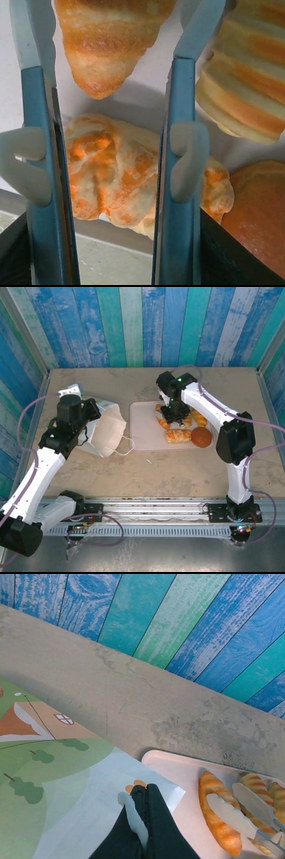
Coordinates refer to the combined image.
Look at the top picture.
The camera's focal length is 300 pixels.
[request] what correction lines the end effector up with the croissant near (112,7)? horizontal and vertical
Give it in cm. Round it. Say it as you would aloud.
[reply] Zero centimetres to the left, six centimetres up.
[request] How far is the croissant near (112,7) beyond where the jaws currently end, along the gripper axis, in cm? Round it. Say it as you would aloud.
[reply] Seven centimetres.
